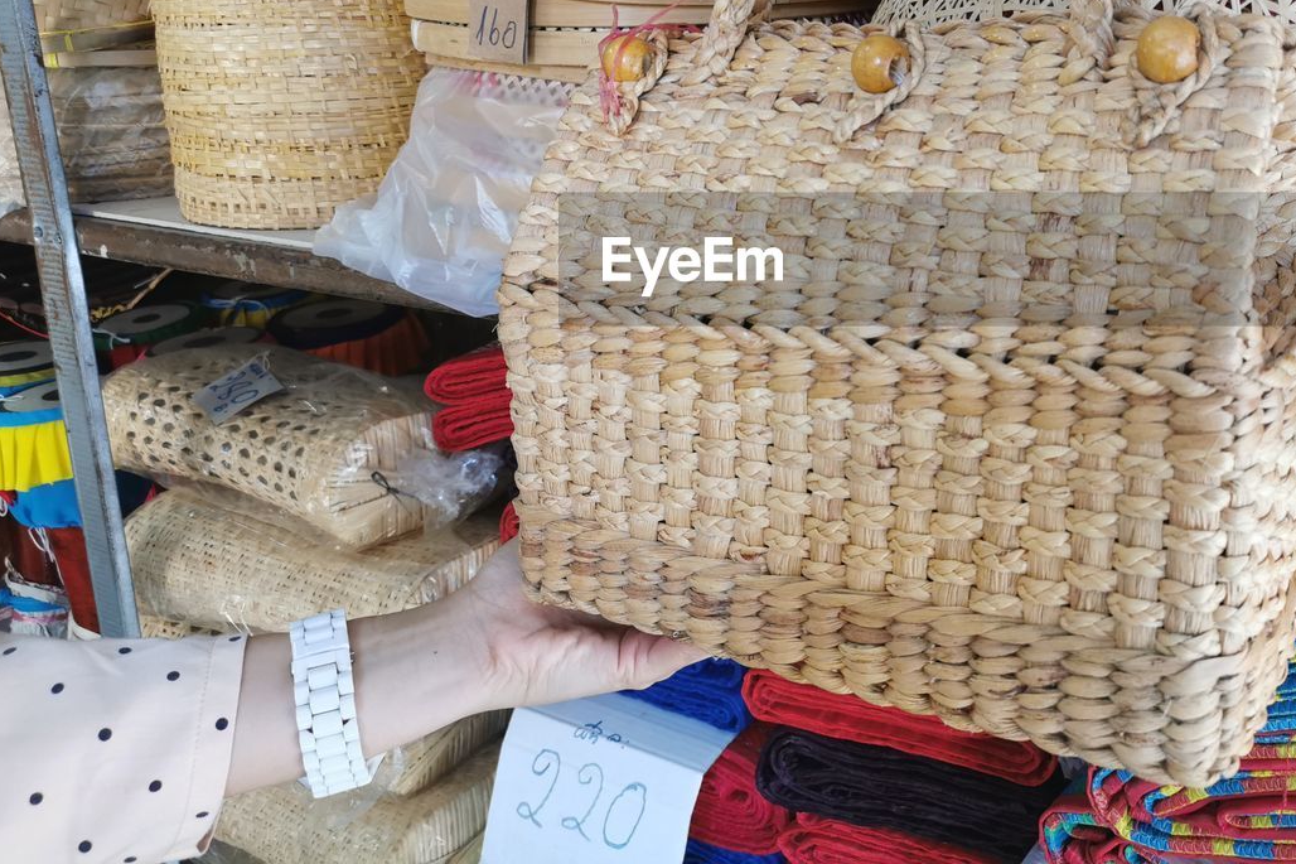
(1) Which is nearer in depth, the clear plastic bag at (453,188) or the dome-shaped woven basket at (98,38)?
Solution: The clear plastic bag.
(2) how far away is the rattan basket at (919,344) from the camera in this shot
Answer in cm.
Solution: ~60.7 cm.
